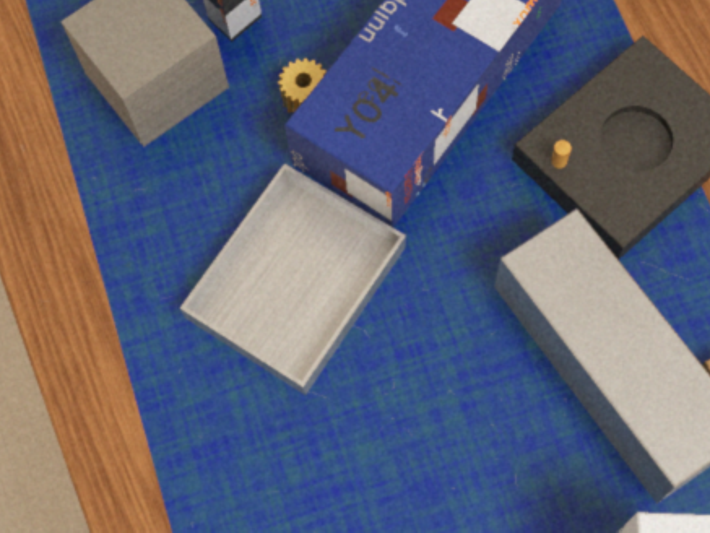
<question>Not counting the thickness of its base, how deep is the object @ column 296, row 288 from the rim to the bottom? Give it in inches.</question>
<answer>roughly 0.6 inches</answer>
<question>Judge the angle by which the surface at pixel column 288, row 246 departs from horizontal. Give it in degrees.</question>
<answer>roughly 0°</answer>
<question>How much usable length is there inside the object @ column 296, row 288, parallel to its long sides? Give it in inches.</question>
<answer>roughly 3.3 inches</answer>
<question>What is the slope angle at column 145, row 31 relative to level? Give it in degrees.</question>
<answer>roughly 0°</answer>
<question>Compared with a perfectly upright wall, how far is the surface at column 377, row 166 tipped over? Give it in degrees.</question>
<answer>roughly 90°</answer>
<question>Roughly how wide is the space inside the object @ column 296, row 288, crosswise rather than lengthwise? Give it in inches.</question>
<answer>roughly 2.6 inches</answer>
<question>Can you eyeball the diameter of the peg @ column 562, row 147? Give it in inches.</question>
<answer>roughly 0.3 inches</answer>
